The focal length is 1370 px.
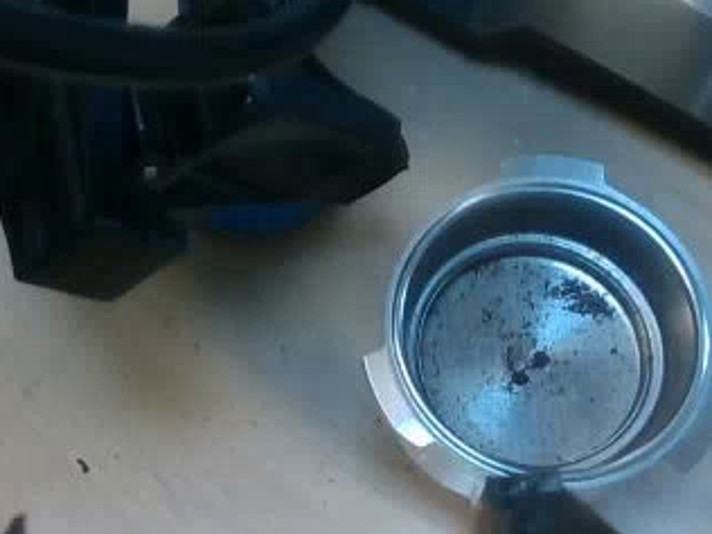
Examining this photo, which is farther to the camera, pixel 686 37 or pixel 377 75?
pixel 377 75

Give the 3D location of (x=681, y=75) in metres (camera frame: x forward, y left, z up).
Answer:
(0.316, -0.072, 0.042)

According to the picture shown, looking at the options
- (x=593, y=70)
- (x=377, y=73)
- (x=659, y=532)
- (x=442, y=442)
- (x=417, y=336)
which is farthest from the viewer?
(x=377, y=73)

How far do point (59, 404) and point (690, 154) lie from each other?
165mm

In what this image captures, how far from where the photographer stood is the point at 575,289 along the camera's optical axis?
27.6 cm

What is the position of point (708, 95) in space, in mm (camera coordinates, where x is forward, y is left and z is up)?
(315, -77, 38)

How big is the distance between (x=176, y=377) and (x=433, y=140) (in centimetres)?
8.9

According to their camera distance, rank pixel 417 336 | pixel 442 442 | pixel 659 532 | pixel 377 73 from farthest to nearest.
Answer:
pixel 377 73
pixel 659 532
pixel 417 336
pixel 442 442

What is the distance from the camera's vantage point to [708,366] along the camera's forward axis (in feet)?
0.832

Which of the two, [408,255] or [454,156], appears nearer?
[408,255]

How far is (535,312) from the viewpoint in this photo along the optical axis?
27.5 cm

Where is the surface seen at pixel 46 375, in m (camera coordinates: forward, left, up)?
(0.312, 0.071, -0.025)

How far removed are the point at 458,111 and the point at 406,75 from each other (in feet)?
0.055

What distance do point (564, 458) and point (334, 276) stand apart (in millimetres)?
83

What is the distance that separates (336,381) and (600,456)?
0.074 meters

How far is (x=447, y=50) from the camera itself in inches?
14.12

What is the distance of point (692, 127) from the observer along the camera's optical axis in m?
0.331

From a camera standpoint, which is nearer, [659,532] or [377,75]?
[659,532]

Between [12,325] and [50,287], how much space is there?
11.0cm

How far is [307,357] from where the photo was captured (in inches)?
12.51

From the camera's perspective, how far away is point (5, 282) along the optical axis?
12.65 inches

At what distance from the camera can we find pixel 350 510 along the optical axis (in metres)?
0.302

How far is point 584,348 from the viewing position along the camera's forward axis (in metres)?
0.273
